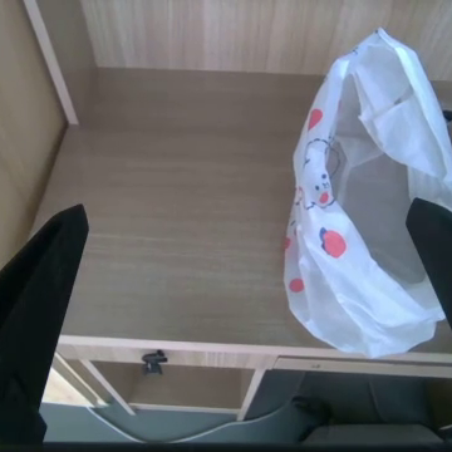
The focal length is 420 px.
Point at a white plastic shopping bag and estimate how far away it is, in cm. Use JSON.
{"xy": [373, 156], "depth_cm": 57.7}
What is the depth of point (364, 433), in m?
1.052
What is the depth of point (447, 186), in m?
0.503
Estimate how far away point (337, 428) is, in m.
1.055
